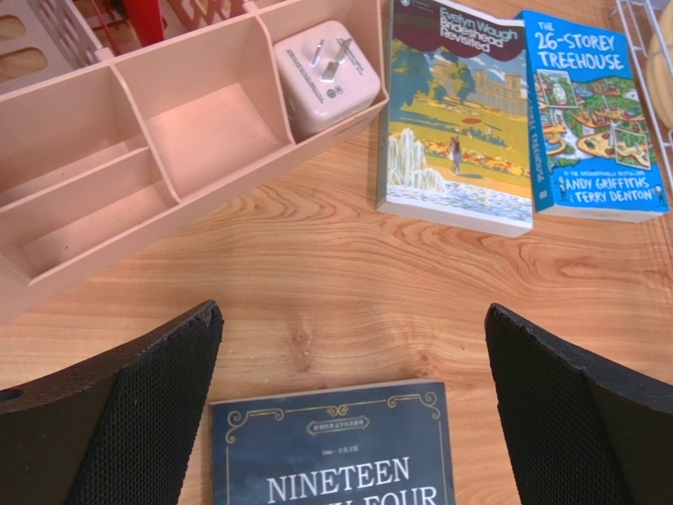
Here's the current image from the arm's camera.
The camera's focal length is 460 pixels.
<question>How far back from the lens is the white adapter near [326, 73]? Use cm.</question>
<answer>28.3 cm</answer>
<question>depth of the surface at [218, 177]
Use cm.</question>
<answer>28.2 cm</answer>
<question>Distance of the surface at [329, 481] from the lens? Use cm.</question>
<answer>26.6 cm</answer>
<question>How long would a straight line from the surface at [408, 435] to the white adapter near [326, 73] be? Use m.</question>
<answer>0.232 m</answer>
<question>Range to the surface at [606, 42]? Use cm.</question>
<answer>44.7 cm</answer>
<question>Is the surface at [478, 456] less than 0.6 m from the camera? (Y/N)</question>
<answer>Y</answer>
